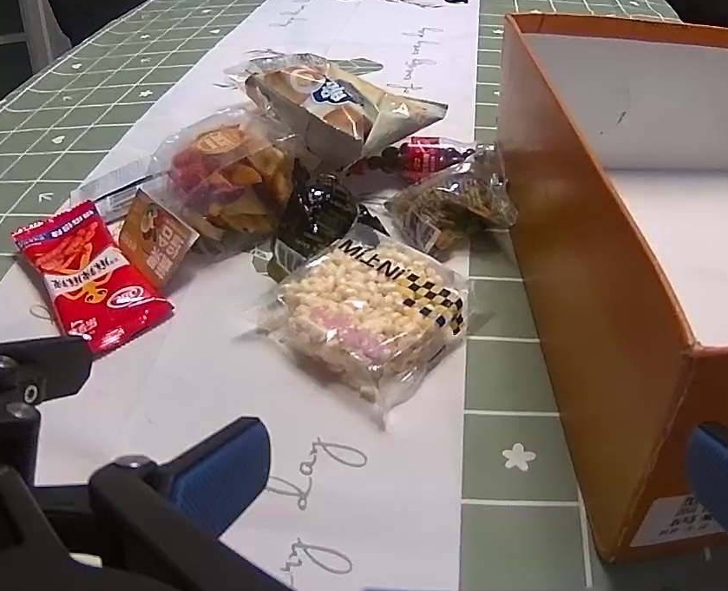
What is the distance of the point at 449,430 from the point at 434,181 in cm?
16.2

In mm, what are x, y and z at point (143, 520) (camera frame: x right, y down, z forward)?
(-29, 28, 76)

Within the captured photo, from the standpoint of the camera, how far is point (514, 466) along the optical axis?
10.10 inches

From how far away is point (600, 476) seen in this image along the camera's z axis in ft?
0.722

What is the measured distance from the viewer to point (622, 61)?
37.6 cm

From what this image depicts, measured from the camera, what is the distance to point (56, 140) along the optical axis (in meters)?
0.530

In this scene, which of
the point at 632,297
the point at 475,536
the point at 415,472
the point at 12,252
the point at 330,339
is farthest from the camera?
the point at 12,252

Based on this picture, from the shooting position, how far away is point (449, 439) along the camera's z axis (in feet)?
0.888

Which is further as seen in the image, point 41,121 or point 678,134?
point 41,121

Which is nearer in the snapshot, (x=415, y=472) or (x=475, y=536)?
(x=475, y=536)

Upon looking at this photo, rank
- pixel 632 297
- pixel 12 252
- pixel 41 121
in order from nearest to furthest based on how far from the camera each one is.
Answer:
pixel 632 297 < pixel 12 252 < pixel 41 121

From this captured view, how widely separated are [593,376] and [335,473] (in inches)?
4.38

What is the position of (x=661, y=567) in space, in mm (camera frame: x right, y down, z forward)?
(108, 105, 211)

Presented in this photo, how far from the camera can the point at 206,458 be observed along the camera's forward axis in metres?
0.106

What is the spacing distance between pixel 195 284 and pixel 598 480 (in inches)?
9.44

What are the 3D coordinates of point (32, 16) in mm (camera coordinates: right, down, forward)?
(-863, -669, 1372)

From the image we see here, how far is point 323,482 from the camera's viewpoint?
0.258 meters

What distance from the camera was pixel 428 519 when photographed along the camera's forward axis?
241 mm

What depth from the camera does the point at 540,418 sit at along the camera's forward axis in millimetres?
275

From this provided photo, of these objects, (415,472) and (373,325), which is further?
(373,325)

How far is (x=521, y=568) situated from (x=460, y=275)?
17.5cm

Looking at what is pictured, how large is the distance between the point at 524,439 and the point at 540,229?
9.9 cm

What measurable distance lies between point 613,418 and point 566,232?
3.31 inches
